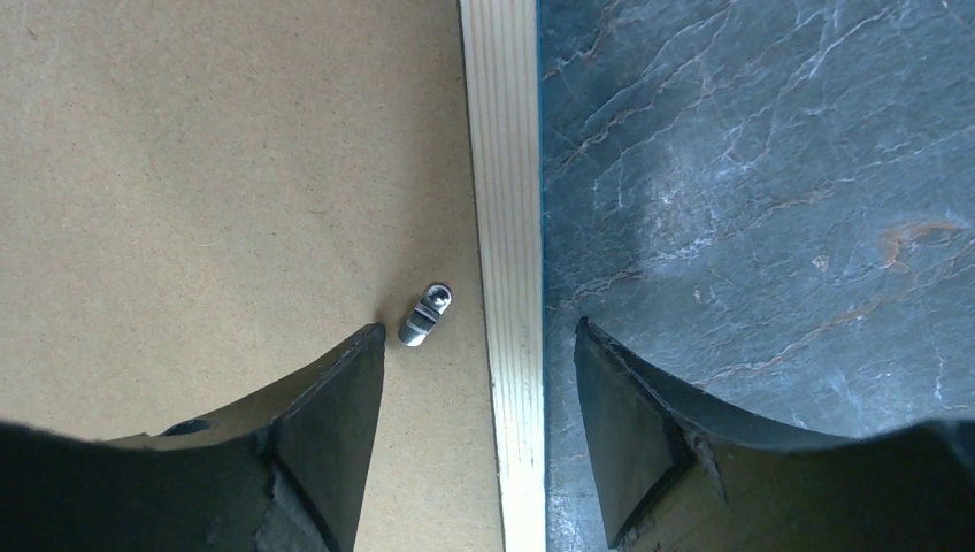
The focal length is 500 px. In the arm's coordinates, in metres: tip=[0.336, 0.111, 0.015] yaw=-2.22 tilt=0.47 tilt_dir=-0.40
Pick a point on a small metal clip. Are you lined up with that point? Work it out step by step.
Small metal clip: at (435, 299)
Spot straight below the gripper: (481, 328)
Error right in the image ~ -0.012 m
Error up in the image ~ 0.011 m
Image right, in the arm's axes = (cos(yaw), sin(yaw)) = (cos(-2.22), sin(-2.22)) = (-0.605, -0.797)
Image up, in the arm's axes = (-sin(yaw), cos(yaw)) = (0.797, -0.605)
Move = error right * image right + error up * image up = -0.012 * (-0.605, -0.797) + 0.011 * (0.797, -0.605) = (0.016, 0.003) m
Goal = tip + move = (0.336, 0.111) + (0.016, 0.003) = (0.352, 0.114) m
Distance to move = sqrt(0.016**2 + 0.003**2) = 0.016 m
Lined up (within 0.02 m)? 0.016 < 0.02, so yes
